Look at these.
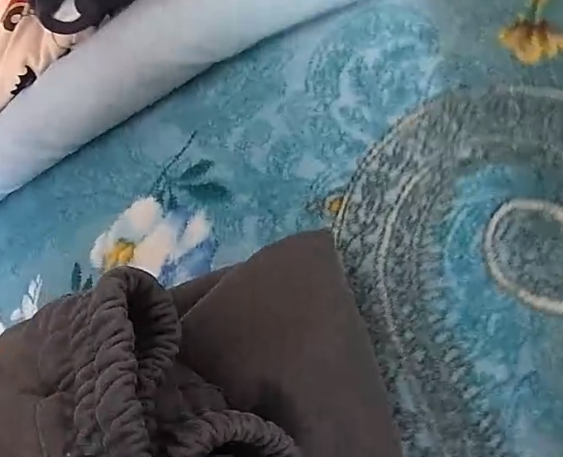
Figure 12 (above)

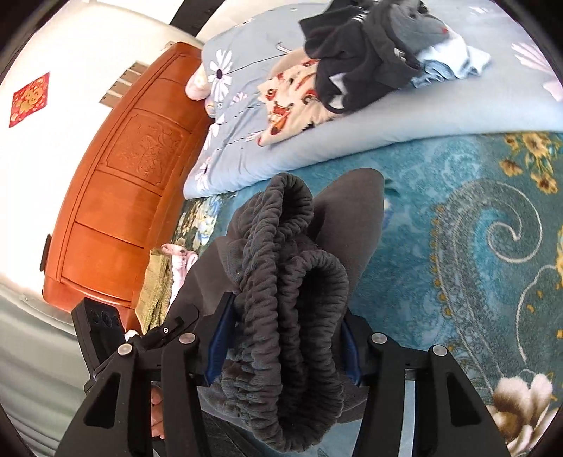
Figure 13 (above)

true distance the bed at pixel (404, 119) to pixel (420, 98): 4.6 cm
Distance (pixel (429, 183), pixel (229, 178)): 46.3 cm
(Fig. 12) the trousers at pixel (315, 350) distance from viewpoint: 16.2 cm
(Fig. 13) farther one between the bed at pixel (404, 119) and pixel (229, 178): pixel (229, 178)
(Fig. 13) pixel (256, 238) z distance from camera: 9.6 cm
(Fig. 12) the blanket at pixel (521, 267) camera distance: 16.6 cm
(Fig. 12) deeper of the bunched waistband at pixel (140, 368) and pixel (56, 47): pixel (56, 47)
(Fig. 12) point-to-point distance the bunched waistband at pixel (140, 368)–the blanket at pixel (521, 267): 13.2 cm
